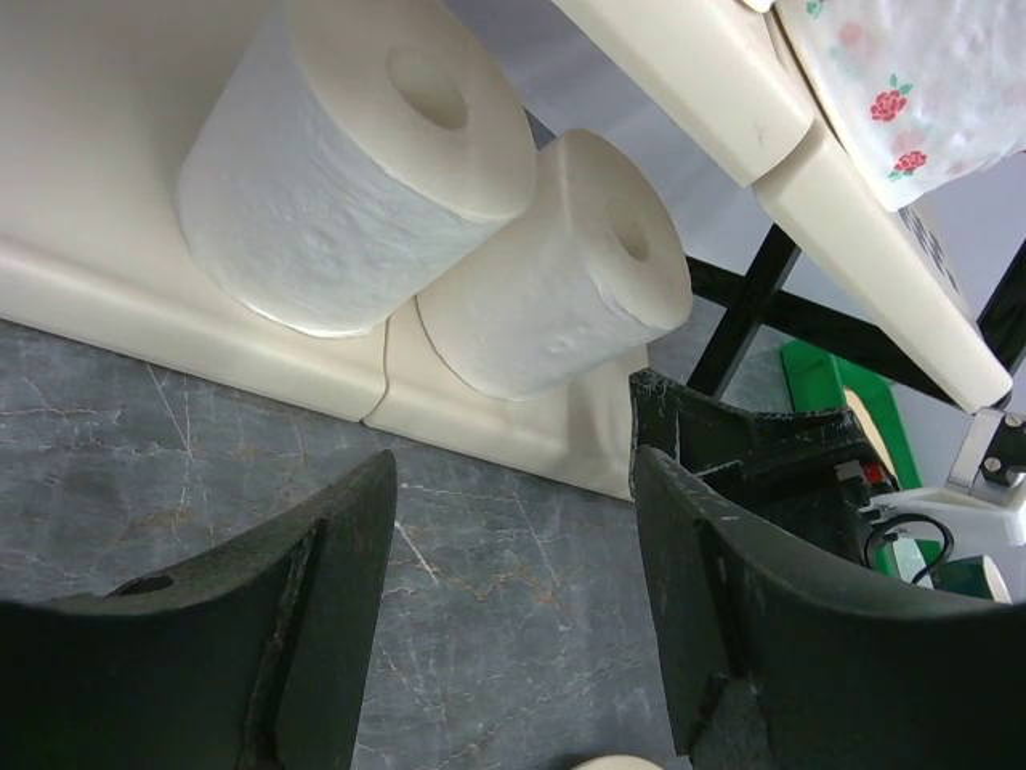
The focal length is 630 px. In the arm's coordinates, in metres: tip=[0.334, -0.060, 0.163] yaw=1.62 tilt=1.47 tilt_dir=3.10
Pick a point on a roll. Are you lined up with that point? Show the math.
Roll: at (361, 153)
Where the gripper would land if lowered vertically: (247, 588)
Gap right in the picture ~ -0.042 m, after correcting for the viewing angle (in raw pixels, the point is right of the landing spot)
Gap up in the picture ~ 0.101 m
Picture right, in the arm's axes = (cos(yaw), sin(yaw)) = (cos(1.62), sin(1.62)) = (-0.049, 0.999)
Picture up, in the arm's axes = (-sin(yaw), cos(yaw)) = (-0.999, -0.049)
Move = gap right * picture right + gap up * picture up = -0.042 * (-0.049, 0.999) + 0.101 * (-0.999, -0.049) = (-0.099, -0.047) m
Goal = tip + move = (0.334, -0.060) + (-0.099, -0.047) = (0.235, -0.107) m
Distance to move = sqrt((-0.099)**2 + (-0.047)**2) = 0.110 m
Lined up (within 0.02 m)? 0.110 >= 0.02, so no
